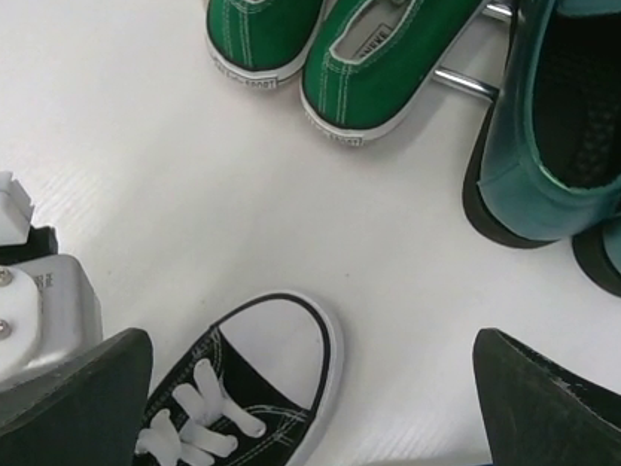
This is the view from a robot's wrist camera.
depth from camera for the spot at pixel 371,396 14 in
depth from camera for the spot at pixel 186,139 15 in
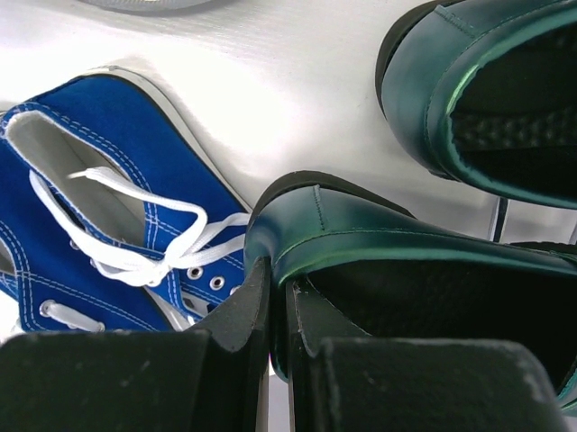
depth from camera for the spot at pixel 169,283 8 in
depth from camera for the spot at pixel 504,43 4 in
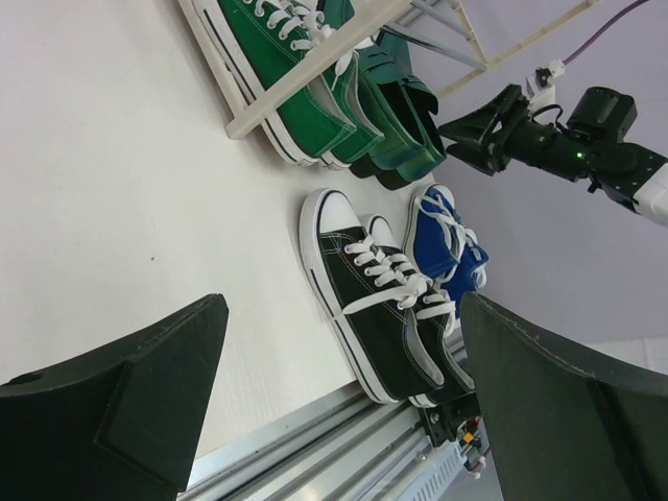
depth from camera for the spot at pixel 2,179 10 in
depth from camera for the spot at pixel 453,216 28 in
